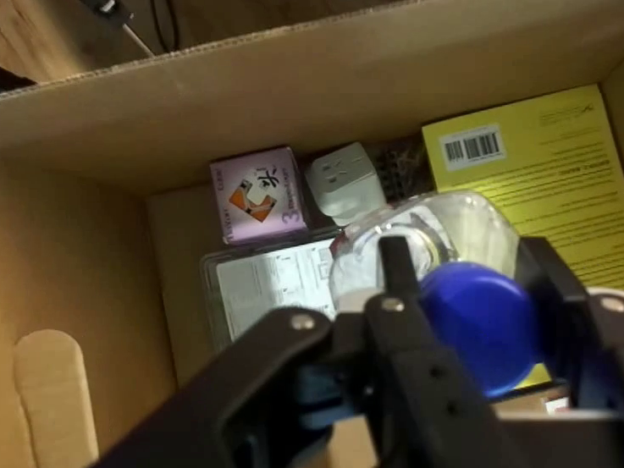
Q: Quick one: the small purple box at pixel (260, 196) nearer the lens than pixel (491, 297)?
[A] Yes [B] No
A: [B]
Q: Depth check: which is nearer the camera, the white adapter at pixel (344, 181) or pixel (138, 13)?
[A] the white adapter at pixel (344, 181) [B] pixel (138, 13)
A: [A]
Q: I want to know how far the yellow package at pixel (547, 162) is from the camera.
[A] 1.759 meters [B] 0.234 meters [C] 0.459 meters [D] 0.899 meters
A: [C]
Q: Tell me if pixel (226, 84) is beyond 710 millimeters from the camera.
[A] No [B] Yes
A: [A]
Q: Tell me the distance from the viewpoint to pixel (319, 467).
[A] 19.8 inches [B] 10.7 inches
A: [A]
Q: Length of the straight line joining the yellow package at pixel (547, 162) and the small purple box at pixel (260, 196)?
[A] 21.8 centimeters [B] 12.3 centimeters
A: [A]
